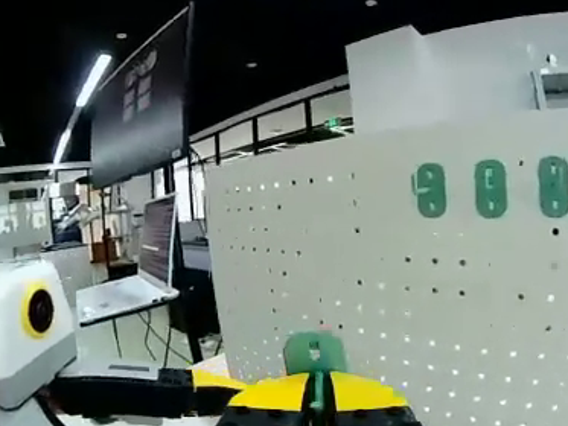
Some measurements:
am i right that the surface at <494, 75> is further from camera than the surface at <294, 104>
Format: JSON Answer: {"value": false}
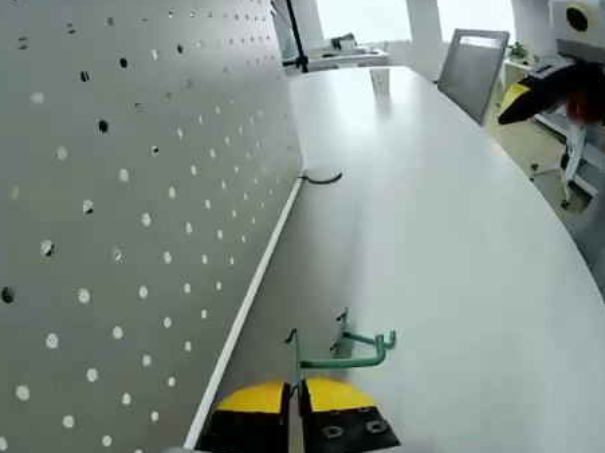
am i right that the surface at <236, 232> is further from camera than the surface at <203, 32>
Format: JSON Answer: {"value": true}
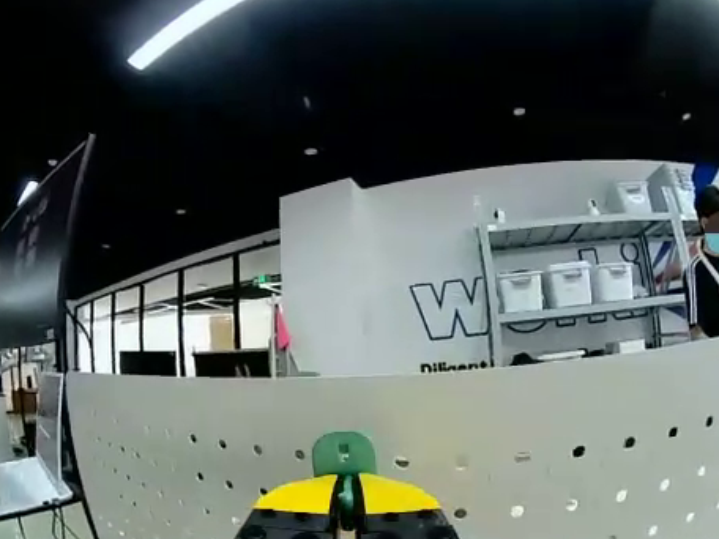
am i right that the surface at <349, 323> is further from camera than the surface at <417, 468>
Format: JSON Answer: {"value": true}
